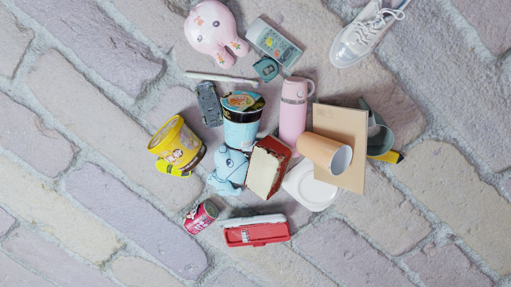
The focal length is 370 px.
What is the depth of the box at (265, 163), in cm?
94.0
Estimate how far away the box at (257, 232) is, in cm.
107.7
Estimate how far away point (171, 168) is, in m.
1.01
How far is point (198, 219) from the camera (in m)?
1.04
